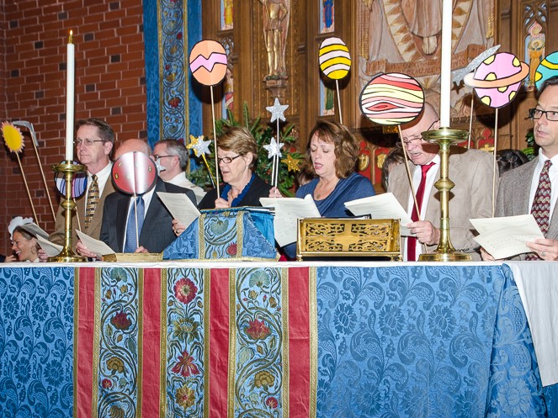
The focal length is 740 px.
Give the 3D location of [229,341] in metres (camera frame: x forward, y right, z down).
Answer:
(2.46, -0.17, 0.44)

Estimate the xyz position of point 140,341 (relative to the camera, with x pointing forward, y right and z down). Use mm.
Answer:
(2600, -486, 465)

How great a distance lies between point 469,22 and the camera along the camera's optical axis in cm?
532

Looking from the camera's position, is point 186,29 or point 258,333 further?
point 186,29

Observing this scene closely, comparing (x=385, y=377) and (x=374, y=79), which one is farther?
(x=374, y=79)

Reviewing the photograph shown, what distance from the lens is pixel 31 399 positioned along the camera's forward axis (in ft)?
9.14

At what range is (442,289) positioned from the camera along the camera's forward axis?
2.24m

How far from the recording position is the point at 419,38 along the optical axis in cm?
555

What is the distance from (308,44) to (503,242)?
151 inches

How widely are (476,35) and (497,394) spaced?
12.1 feet

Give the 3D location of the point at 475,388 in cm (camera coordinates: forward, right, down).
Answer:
(217, 58, 53)

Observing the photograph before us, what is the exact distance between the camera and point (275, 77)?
6.05 m

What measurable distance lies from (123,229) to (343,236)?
1.92 meters

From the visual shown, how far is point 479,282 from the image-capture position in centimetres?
220

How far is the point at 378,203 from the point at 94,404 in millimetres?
1240

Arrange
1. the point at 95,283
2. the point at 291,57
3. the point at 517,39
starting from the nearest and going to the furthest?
the point at 95,283 → the point at 517,39 → the point at 291,57

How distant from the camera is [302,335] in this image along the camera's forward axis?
2368 mm

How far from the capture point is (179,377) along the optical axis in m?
2.52

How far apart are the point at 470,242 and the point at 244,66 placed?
11.7ft

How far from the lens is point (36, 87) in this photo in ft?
23.6

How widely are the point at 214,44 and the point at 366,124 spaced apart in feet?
7.52

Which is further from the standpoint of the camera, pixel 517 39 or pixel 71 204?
pixel 517 39

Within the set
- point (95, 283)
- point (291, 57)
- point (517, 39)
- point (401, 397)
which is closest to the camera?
point (401, 397)
